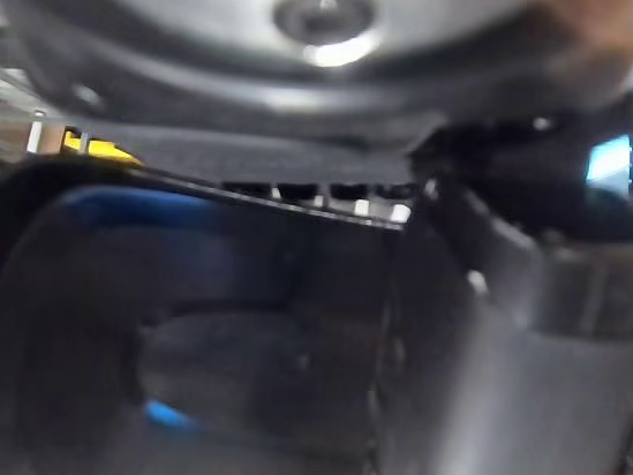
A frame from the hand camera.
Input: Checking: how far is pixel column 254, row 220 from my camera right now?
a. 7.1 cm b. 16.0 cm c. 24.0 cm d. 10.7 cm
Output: d.
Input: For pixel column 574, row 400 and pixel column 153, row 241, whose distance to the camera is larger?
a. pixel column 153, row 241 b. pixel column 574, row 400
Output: a.
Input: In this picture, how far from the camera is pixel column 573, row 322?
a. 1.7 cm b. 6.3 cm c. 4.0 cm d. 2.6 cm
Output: c.
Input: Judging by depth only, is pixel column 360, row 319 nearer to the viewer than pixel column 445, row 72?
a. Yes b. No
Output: b.
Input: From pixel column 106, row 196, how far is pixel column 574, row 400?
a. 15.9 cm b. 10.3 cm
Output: b.
